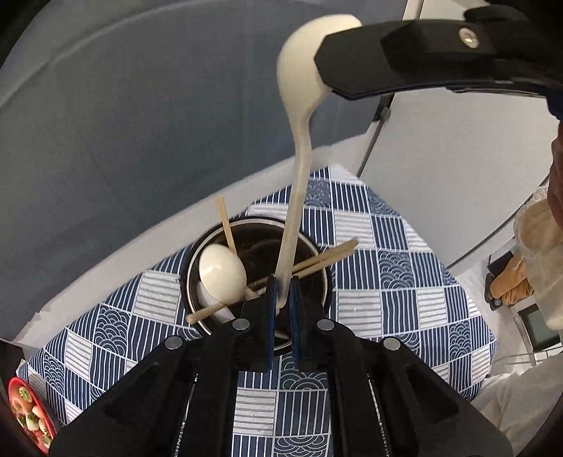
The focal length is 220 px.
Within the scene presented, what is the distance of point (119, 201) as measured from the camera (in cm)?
24.1

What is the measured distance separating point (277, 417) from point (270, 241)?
0.803 feet

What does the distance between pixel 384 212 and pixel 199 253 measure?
0.37 metres

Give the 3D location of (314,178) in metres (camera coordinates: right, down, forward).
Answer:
(0.071, -0.106, 0.429)

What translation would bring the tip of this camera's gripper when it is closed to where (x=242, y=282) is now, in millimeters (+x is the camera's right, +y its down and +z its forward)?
(-24, -1, 9)

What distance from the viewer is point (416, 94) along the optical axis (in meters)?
0.40

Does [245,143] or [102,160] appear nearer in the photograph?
[102,160]

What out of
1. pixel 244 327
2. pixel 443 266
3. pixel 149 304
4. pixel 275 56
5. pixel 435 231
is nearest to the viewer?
pixel 244 327

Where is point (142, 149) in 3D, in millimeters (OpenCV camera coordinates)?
(-169, -101, 216)

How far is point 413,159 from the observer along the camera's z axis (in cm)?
52.4

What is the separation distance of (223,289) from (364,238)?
0.30 m

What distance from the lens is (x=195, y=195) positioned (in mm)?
339

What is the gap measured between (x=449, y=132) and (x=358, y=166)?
1.122 ft

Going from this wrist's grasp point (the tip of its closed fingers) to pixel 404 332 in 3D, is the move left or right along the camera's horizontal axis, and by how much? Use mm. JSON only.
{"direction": "right", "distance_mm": 206}

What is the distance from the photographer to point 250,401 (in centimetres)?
22.2

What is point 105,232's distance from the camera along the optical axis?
25.4 centimetres

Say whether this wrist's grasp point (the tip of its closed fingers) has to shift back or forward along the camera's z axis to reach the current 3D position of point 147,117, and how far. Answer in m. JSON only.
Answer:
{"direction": "forward", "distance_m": 0.060}

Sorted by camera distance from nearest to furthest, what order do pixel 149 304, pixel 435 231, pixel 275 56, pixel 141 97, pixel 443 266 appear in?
pixel 141 97
pixel 275 56
pixel 149 304
pixel 443 266
pixel 435 231

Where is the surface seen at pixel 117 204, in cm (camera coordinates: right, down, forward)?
(-22.7, -3.7, 24.3)

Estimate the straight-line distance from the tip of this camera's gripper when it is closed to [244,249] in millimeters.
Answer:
57

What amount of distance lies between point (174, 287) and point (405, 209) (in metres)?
0.69

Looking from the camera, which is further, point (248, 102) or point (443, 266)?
point (443, 266)

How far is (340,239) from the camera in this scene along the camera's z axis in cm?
36.2

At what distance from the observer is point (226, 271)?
0.13 meters

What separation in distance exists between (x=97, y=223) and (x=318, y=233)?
35.5 centimetres

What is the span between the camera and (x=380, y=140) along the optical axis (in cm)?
58.7

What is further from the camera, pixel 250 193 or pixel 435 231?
pixel 435 231
